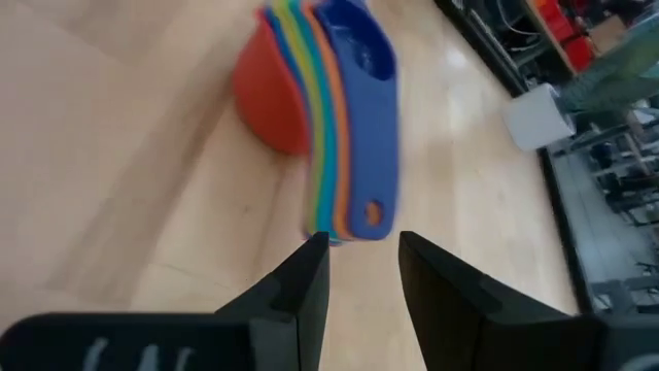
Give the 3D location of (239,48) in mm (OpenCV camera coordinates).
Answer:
(-58, -88, 213)

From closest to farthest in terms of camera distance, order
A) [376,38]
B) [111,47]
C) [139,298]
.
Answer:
1. [139,298]
2. [111,47]
3. [376,38]

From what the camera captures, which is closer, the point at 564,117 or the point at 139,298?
the point at 139,298

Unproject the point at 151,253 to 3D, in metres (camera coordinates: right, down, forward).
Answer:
(-0.074, 0.027, 0.137)

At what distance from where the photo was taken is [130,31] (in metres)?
0.167

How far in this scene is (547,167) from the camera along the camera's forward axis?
0.595 m

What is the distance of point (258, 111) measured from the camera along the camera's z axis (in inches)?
7.06

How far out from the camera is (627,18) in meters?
2.975

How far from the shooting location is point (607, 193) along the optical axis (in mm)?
3899

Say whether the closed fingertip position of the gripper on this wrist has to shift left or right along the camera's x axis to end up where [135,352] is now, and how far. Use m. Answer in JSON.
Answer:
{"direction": "left", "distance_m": 0.032}

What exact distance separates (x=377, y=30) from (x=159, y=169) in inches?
5.25

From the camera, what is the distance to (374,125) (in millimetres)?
156

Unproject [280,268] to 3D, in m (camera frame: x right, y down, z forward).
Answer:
(-0.011, 0.019, 0.077)

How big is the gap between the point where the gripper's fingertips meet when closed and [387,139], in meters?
0.068

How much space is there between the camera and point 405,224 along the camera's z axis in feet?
0.863

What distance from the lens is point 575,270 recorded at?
1.610 feet

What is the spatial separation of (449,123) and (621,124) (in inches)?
146.14

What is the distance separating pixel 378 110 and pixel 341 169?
0.041 meters

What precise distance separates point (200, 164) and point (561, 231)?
571mm

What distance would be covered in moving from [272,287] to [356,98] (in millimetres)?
105

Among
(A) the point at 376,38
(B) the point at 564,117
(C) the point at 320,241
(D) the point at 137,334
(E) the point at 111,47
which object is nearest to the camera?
(D) the point at 137,334

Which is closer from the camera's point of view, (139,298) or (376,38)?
(139,298)

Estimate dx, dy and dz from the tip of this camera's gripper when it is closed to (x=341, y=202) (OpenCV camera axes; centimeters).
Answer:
(-0.6, -1.2, 2.8)

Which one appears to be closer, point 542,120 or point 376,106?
point 376,106

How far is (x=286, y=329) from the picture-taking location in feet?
0.169

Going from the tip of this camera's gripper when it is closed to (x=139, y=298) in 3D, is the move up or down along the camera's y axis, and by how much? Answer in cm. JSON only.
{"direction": "down", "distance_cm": 2.5}

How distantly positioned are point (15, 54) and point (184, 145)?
7.0cm
